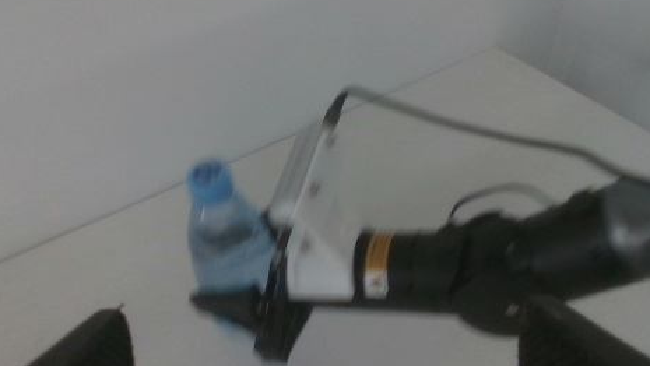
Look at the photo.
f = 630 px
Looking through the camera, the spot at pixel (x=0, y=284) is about 64 centimetres away.
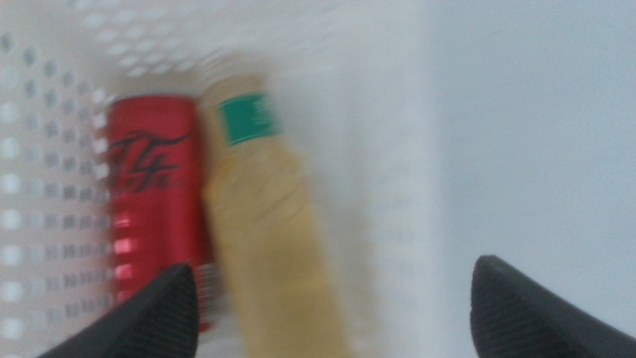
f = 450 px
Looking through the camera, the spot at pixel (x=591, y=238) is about 31 centimetres away.
